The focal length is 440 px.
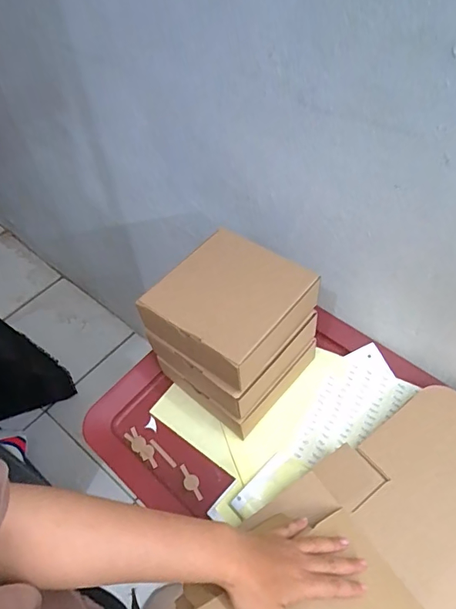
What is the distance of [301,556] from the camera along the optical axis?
0.41 meters

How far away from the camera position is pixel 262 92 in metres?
0.50

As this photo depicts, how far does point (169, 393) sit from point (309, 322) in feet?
0.76

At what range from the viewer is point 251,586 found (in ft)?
1.16

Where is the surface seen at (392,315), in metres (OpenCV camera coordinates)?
(0.222, 0.015, 0.590)

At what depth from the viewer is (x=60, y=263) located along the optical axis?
5.383 feet

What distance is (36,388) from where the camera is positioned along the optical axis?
1.24 meters

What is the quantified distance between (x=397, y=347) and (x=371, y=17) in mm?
409

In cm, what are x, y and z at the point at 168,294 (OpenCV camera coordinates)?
(-7.2, -1.3, 52.7)

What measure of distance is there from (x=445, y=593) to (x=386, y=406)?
0.21 m

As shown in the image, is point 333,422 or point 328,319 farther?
point 328,319

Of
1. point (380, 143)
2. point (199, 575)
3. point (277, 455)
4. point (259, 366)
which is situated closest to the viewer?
point (199, 575)

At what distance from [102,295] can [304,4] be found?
128.3 centimetres

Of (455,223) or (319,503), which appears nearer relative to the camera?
(455,223)

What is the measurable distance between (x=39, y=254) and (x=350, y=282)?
1.44m

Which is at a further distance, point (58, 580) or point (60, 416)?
point (60, 416)

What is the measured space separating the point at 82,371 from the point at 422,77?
54.14 inches

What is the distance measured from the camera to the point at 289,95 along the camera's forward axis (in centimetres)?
46.9

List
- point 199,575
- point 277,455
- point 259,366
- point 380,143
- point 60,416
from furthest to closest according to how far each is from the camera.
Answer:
1. point 60,416
2. point 277,455
3. point 259,366
4. point 380,143
5. point 199,575

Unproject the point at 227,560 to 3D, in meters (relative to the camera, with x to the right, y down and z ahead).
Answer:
(0.000, 0.206, 0.352)

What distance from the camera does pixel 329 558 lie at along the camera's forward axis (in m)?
0.42

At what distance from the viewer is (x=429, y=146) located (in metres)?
0.39

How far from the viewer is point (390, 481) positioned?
51.1 centimetres
